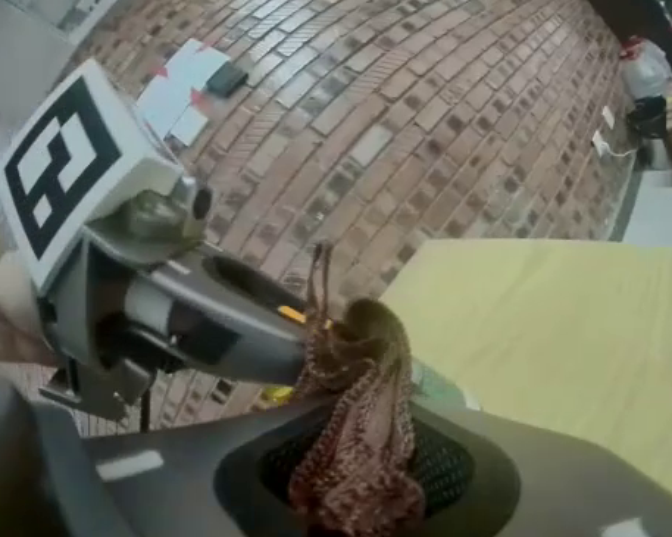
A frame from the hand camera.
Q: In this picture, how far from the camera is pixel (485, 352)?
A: around 0.167 m
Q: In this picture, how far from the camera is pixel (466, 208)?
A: around 0.525 m
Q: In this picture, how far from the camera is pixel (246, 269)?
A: around 0.149 m
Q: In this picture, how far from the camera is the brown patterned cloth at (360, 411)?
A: around 0.076 m
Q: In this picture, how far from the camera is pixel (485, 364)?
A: around 0.158 m
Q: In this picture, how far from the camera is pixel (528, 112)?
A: around 0.476 m
